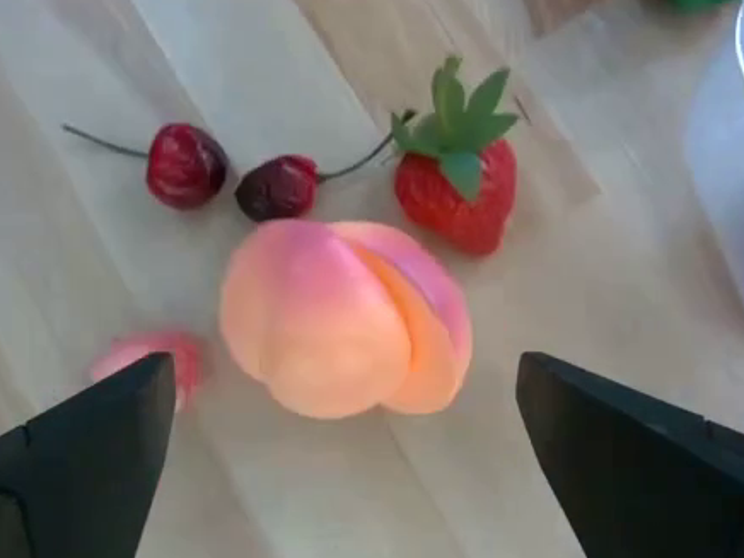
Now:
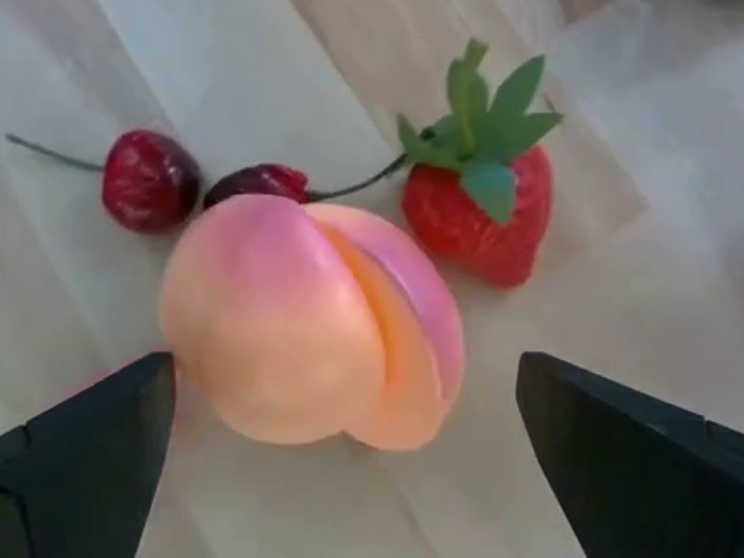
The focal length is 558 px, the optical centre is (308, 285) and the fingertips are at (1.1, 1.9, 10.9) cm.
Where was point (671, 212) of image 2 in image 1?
[618, 196]
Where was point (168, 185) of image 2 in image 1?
[200, 168]
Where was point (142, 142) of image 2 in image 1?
[180, 133]
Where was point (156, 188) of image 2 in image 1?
[190, 171]
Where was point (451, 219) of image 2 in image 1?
[432, 199]
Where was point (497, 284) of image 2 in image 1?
[472, 252]
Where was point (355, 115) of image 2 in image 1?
[354, 107]
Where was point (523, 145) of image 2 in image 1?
[490, 139]
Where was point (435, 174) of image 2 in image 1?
[420, 162]
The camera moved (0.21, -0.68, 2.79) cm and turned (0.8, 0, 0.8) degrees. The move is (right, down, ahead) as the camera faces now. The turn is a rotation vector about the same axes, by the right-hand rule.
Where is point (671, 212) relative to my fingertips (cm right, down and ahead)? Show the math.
In image 1: (618, 196)
Lens distortion: small
Without the rotation = (618, 196) rotated by (-0.8, 0, -0.8) degrees = (616, 200)
Shift in x = 616 − 671 = -55 px
Pixels from centre = 616 − 308 = 308 px
Depth = (focal length × move right − pixels from centre × move ahead) ÷ shift = (558 × 0.21 − 308 × 2.79) ÷ (-55) = (117.18 − 859.32) ÷ (-55) = -742.14 ÷ (-55) = 13.5 cm
Right of the camera = (x − centre x) × depth ÷ focal length = (671 − 308) × 13.5 ÷ 558 = 8.8 cm
Down from the camera = (y − centre y) × depth ÷ focal length = (212 − 285) × 13.5 ÷ 558 = -1.8 cm
From the fingertips = (right, down, depth) − fingertips = (8.8, -1.8, 13.5) − (1.1, 1.9, 10.9) = (7.7, -3.7, 2.6) cm
Would the fingertips close on that exact spot? no
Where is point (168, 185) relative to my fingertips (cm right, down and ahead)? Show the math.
In image 1: (200, 168)
Lens distortion: small
Without the rotation = (200, 168) rotated by (-0.8, 0, -0.8) degrees = (199, 178)
Shift in x = 199 − 168 = 31 px
Pixels from centre = 199 − 308 = -109 px
Depth = (focal length × move right − pixels from centre × move ahead) ÷ shift = (558 × 0.21 − (-109) × 2.79) ÷ 31 = (117.18 − (-304.11)) ÷ 31 = 421.29 ÷ 31 = 13.6 cm
Right of the camera = (x − centre x) × depth ÷ focal length = (168 − 308) × 13.6 ÷ 558 = -3.4 cm
Down from the camera = (y − centre y) × depth ÷ focal length = (185 − 285) × 13.6 ÷ 558 = -2.4 cm
From the fingertips = (right, down, depth) − fingertips = (-3.4, -2.4, 13.6) − (1.1, 1.9, 10.9) = (-4.5, -4.3, 2.7) cm
Would the fingertips close on that exact spot? no
